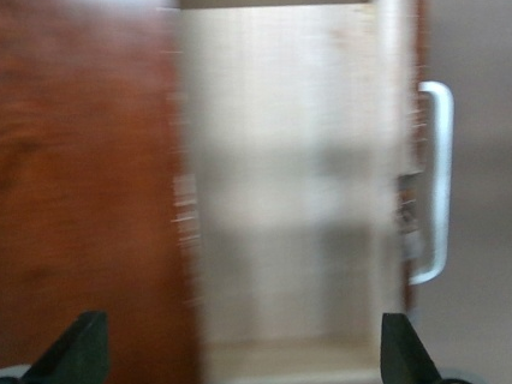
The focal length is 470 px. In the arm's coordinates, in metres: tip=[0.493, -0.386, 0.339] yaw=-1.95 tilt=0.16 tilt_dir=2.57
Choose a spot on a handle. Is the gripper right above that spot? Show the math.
Handle: pixel (441, 190)
Going straight down, the gripper lands at: (271, 154)
Offset right in the picture ≈ 0.138 m
Offset up in the picture ≈ -0.028 m
Picture right, in the arm's axes = (cos(yaw), sin(yaw)) = (cos(-1.95), sin(-1.95)) = (-0.370, -0.929)
Picture up, in the arm's axes = (-sin(yaw), cos(yaw)) = (0.929, -0.370)
Move = offset right * picture right + offset up * picture up = 0.138 * (-0.370, -0.929) + (-0.028) * (0.929, -0.370) = (-0.077, -0.118) m
Goal = tip + move = (0.493, -0.386) + (-0.077, -0.118) = (0.416, -0.504) m
Distance to move = sqrt((-0.077)^2 + (-0.118)^2) = 0.141 m
Lined up (within 0.02 m)? 0.141 >= 0.02, so no
